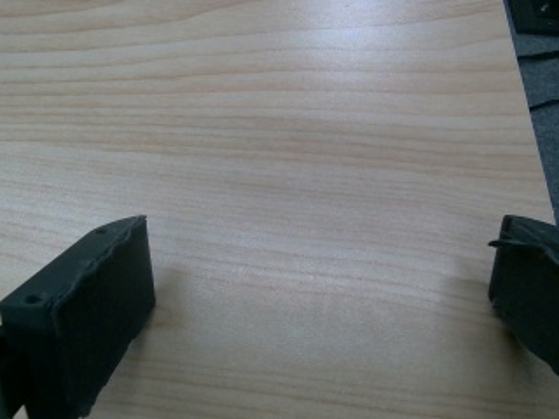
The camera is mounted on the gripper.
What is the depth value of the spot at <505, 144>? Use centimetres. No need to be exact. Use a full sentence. Relative to the camera, the spot at <505, 144> sits at a depth of 12 centimetres.
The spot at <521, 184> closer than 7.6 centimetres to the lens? No.
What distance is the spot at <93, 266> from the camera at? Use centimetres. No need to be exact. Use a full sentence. The camera sees the spot at <93, 266> at a depth of 7 centimetres.
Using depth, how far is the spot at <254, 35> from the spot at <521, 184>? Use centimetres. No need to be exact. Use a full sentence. distance from the spot at <254, 35> to the spot at <521, 184> is roughly 11 centimetres
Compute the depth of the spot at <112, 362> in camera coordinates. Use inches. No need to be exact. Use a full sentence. In this image, the depth of the spot at <112, 362> is roughly 3 inches.
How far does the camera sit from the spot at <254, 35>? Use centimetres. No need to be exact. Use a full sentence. Looking through the camera, the spot at <254, 35> is about 15 centimetres away.
